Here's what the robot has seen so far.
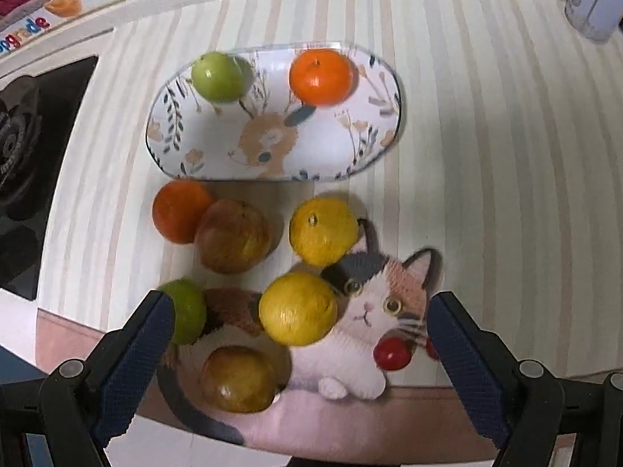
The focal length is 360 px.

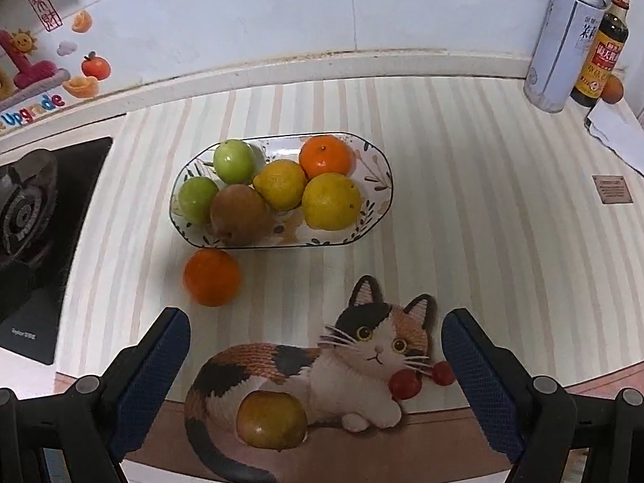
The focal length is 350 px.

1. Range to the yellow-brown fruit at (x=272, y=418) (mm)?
Roughly 265 mm
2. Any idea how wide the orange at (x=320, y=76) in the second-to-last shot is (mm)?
Roughly 68 mm
